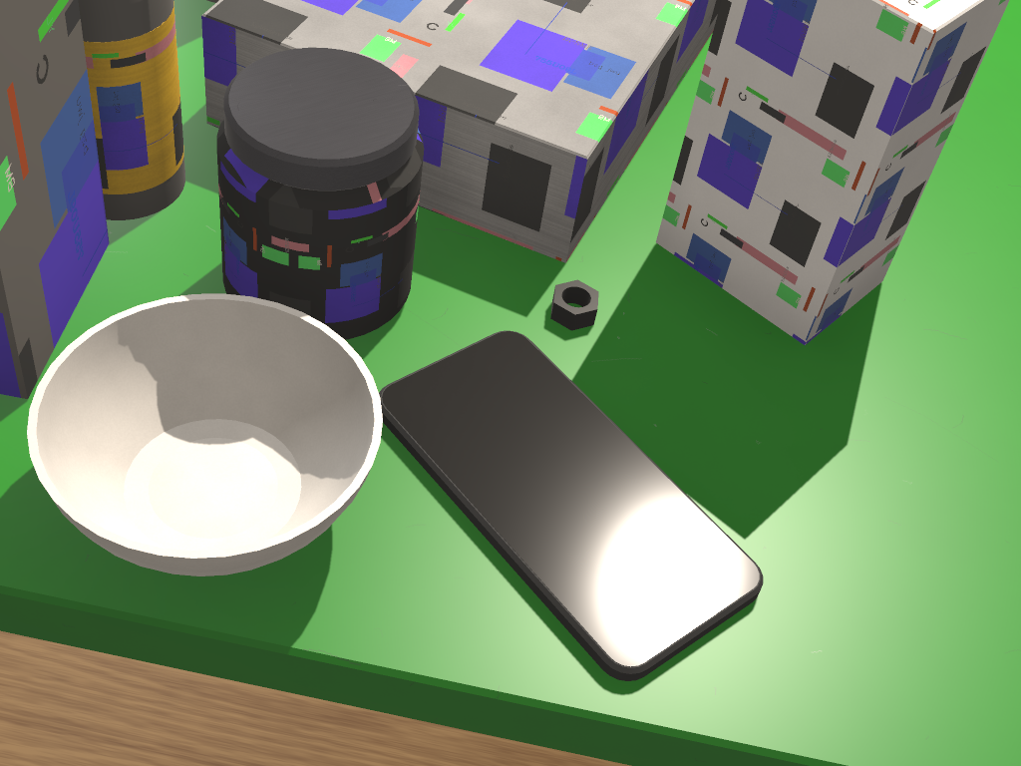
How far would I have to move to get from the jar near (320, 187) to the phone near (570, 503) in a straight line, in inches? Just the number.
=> 5.9
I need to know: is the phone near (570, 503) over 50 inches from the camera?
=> No
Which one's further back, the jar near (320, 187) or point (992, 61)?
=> point (992, 61)
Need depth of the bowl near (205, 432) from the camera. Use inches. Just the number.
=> 20.4
